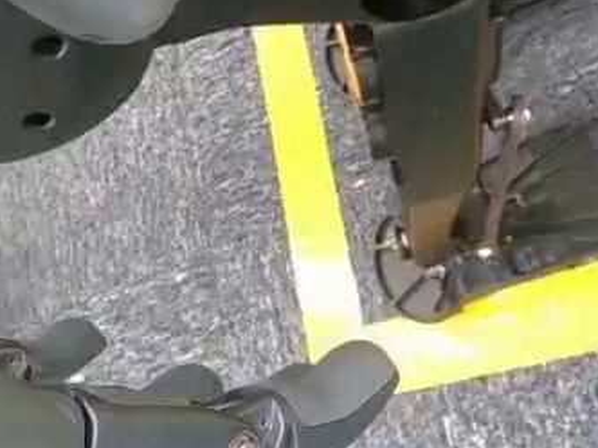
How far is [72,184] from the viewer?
1123 millimetres

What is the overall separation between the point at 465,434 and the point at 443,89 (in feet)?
1.378

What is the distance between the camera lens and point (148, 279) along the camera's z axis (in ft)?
3.264

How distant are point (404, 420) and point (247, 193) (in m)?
0.317

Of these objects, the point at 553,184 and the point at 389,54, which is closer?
the point at 389,54

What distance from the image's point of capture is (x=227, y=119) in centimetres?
97.2

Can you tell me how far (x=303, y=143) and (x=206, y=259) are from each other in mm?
186

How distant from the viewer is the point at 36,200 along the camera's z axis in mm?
1166

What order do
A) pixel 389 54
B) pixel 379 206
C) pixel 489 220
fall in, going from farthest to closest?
1. pixel 379 206
2. pixel 489 220
3. pixel 389 54

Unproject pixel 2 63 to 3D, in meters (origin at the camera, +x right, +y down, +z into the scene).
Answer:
(-0.082, -0.044, 0.204)

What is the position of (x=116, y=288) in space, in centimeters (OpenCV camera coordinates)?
(-24.6, 8.7, 102.7)

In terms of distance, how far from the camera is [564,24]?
2.422 ft

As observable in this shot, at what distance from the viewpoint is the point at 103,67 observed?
0.732ft

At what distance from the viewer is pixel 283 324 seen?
864 millimetres

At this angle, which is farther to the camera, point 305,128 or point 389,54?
point 305,128

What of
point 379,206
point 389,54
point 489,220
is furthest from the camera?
point 379,206

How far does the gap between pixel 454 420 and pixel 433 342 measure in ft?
0.231

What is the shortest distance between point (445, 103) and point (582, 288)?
0.336 metres

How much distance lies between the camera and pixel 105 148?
1.094 metres

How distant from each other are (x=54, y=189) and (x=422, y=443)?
669mm

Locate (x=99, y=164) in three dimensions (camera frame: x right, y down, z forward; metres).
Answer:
(-0.288, -0.085, 1.095)

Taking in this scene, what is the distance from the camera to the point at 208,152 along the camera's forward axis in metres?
0.981
